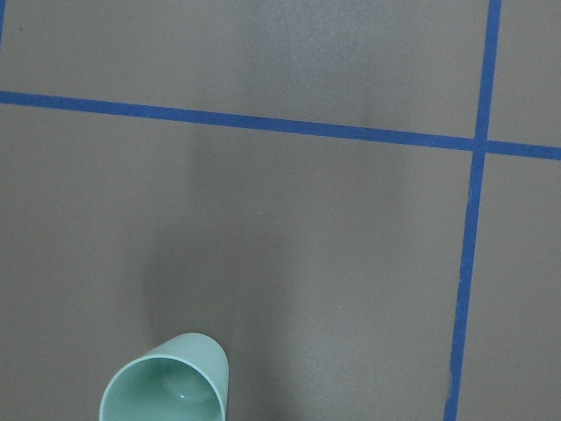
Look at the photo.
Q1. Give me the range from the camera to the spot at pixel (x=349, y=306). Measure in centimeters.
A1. Roughly 32.5cm from the viewpoint.

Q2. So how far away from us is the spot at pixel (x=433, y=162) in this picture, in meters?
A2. The depth is 0.324m.

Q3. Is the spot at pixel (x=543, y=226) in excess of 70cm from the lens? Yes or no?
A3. No

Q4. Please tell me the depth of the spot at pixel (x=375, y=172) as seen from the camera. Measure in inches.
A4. Roughly 12.8in from the viewpoint.

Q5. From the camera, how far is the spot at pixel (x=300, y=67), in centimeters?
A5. 32.7cm or so.

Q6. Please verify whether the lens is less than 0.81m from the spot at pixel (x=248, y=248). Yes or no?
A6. Yes

